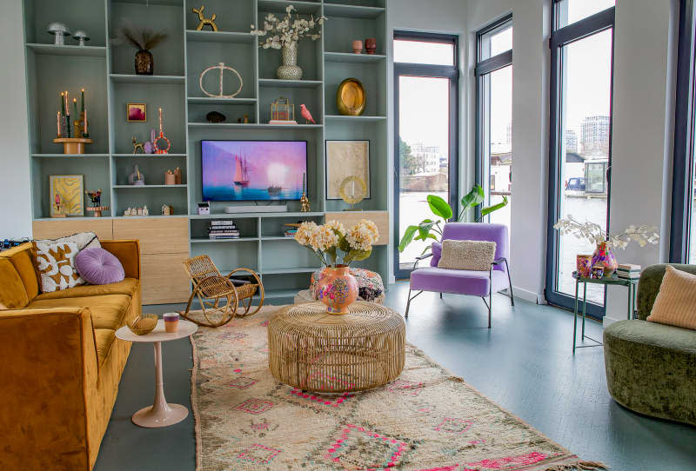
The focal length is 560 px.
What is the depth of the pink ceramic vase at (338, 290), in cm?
338.9
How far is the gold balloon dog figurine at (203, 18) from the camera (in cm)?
572.3
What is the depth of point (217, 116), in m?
5.80
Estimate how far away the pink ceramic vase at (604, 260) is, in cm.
390.6
